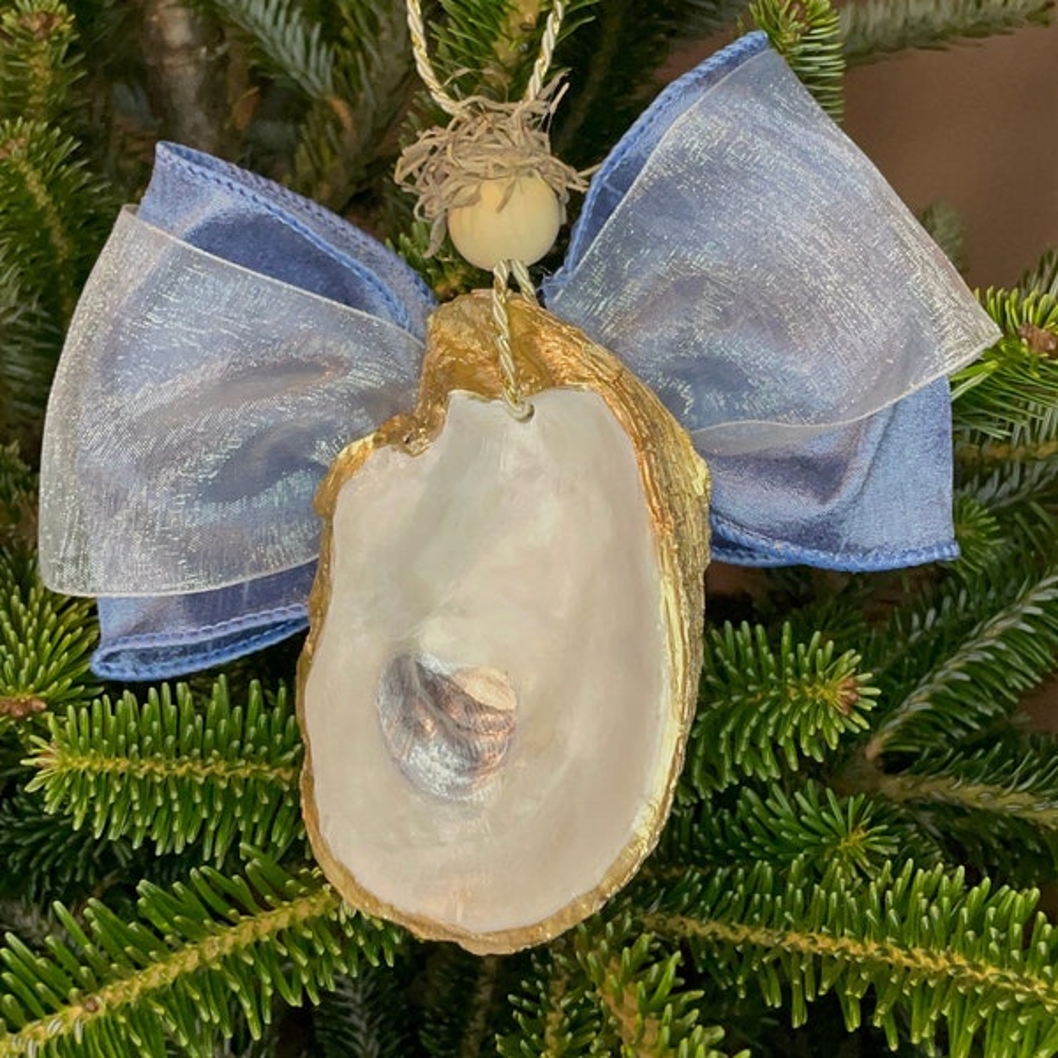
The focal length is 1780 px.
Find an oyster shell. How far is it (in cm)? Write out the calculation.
Position in the image: (505, 637)
Opposite edges: (462, 944), (547, 314)
Apparent size = sqrt((547 - 462)^2 + (944 - 314)^2) = 636 px
Physical size: about 9.1 cm
Distance from the camera = focal length * physical size / apparent size = 1780 * 9.1 / 636 = 25.5 cm
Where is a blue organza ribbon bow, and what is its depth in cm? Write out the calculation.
Position in the image: (344, 330)
Opposite edges: (48, 443), (965, 288)
Apparent size = sqrt((965 - 48)^2 + (443 - 288)^2) = 930 px
Physical size: about 14.1 cm
Distance from the camera = focal length * physical size / apparent size = 1780 * 14.1 / 930 = 27.0 cm
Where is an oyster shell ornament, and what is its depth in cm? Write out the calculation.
Position in the image: (491, 501)
Opposite edges: (96, 670), (942, 254)
Apparent size = sqrt((942 - 96)^2 + (670 - 254)^2) = 943 px
Physical size: about 14.0 cm
Distance from the camera = focal length * physical size / apparent size = 1780 * 14.0 / 943 = 26.4 cm
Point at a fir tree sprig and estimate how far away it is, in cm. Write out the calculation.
Position in the image: (177, 769)
Opposite edges: (29, 762), (297, 773)
Apparent size = sqrt((297 - 29)^2 + (773 - 762)^2) = 268 px
Physical size: about 4.1 cm
Distance from the camera = focal length * physical size / apparent size = 1780 * 4.1 / 268 = 27.2 cm
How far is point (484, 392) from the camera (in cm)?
24.6
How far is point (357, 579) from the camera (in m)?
0.260
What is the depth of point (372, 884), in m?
0.254
